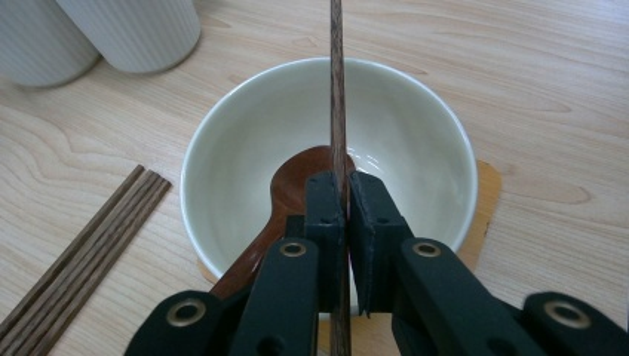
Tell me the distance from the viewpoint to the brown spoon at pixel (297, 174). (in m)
Maybe 0.170 m.
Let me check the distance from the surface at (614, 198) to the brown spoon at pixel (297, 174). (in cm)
Around 18.4 cm.
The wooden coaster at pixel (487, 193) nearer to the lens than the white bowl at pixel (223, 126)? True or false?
False.
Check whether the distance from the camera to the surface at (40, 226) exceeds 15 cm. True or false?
True.
